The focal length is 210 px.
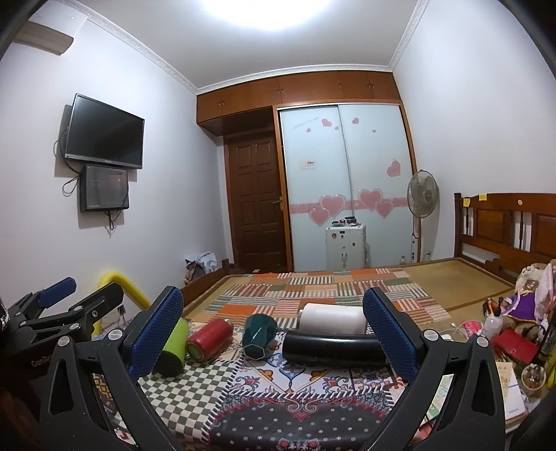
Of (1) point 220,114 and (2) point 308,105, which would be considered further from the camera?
(1) point 220,114

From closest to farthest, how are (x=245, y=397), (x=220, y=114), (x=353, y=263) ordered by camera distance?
(x=245, y=397)
(x=353, y=263)
(x=220, y=114)

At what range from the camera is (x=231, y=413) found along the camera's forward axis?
224mm

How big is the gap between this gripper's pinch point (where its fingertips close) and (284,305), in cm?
94.4

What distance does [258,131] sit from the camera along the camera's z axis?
2.857 meters

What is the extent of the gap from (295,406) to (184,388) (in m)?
0.189

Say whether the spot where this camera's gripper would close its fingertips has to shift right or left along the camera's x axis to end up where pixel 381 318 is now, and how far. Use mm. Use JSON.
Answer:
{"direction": "right", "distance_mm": 51}

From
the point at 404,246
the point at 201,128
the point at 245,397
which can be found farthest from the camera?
the point at 201,128

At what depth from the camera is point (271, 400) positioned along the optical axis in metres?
0.250

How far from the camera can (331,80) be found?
6.502 ft

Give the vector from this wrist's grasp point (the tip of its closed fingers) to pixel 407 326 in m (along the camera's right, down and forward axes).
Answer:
(0.056, 0.004, -0.058)

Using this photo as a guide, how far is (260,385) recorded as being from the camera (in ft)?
0.944

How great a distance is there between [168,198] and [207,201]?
0.818 meters

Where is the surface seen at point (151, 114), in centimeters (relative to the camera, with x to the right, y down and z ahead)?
(-109.4, -105.4, 152.6)

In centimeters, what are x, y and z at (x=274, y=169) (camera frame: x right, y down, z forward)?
(3.0, -82.8, 287.0)

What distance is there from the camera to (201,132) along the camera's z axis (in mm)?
2497

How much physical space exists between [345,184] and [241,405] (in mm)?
2208

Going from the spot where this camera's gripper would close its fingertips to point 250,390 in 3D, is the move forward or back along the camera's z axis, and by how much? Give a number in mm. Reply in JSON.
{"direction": "forward", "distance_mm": 146}

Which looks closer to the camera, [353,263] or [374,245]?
[353,263]

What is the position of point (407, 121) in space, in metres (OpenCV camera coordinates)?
(1.552, -1.241, 1.858)

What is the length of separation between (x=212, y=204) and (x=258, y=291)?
1.848 m

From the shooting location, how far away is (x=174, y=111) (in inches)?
73.85

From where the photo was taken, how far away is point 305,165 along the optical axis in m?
2.223

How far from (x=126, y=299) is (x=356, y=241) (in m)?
1.916

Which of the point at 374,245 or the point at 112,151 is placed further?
the point at 374,245

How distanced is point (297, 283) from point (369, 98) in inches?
84.68

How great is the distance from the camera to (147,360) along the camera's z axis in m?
0.066
